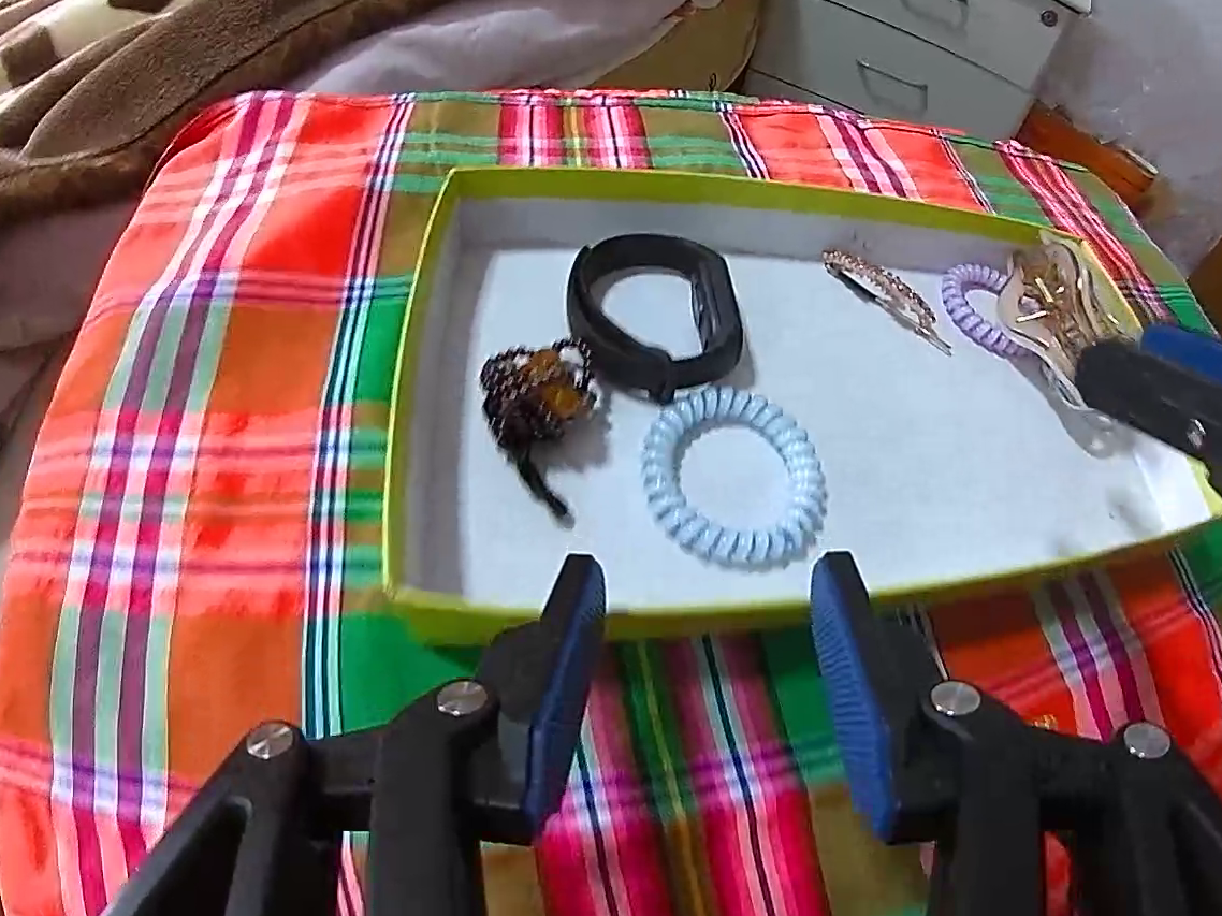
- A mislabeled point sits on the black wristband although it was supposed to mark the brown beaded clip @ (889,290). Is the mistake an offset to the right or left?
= left
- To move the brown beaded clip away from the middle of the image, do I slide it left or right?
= right
